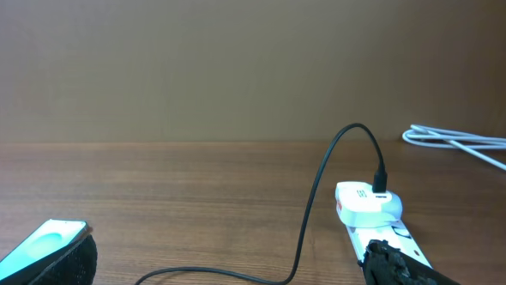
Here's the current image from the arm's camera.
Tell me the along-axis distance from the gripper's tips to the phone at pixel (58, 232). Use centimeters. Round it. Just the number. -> 22
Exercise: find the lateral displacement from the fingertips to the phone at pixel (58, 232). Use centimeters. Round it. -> left: 23
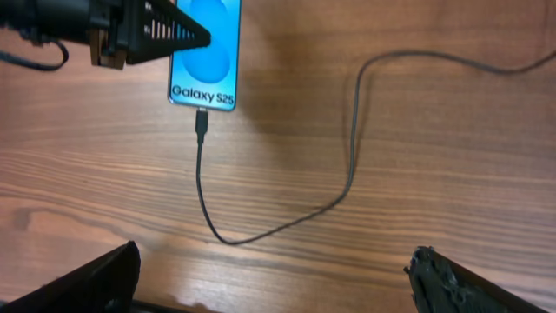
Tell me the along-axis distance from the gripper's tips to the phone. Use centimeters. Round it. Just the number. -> 22
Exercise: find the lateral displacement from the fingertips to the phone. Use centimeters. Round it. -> left: 7
